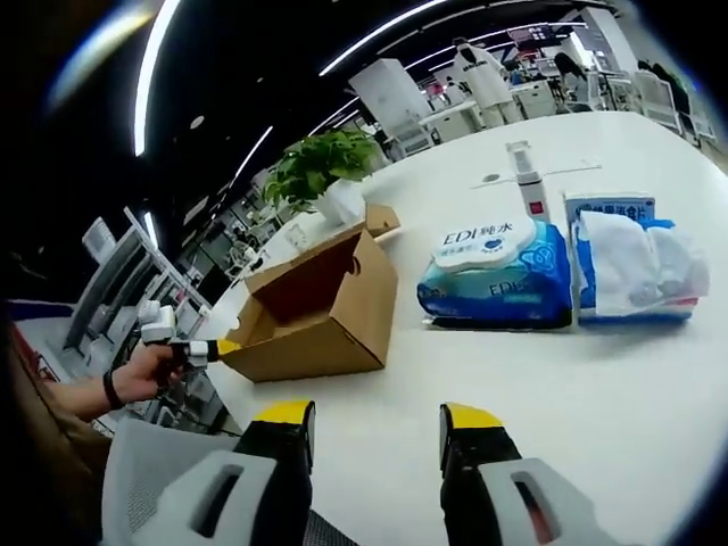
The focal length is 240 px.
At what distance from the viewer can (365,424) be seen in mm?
209

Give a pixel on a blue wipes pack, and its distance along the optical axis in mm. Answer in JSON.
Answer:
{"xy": [495, 279], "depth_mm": 179}

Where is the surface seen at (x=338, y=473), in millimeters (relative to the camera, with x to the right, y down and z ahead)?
(-37, 172, 180)

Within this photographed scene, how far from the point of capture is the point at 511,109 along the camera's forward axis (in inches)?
67.01

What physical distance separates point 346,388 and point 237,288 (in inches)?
44.98

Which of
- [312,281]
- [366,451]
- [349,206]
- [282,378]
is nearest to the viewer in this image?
[366,451]

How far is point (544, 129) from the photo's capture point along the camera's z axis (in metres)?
0.480

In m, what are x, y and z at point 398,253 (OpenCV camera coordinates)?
(0.037, -0.069, 0.407)

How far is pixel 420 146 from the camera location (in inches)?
109.81

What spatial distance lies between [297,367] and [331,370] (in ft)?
0.162

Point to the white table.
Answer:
[592, 398]

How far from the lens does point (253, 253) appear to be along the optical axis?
149.2 cm

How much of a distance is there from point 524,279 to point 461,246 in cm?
7.0

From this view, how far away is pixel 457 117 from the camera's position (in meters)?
2.279

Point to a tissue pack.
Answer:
(638, 267)

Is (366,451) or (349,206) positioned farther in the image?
(349,206)

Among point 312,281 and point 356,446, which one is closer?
point 356,446

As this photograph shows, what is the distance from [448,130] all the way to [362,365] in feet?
10.562

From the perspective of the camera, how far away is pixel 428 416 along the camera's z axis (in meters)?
0.183

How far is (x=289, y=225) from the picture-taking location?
1.589 m
